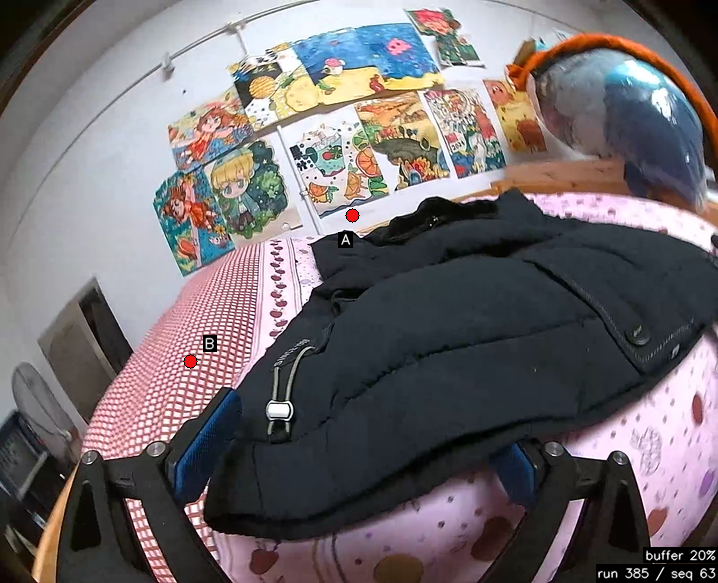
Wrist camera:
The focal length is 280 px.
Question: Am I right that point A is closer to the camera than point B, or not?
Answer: No

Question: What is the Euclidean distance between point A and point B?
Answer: 0.762 metres

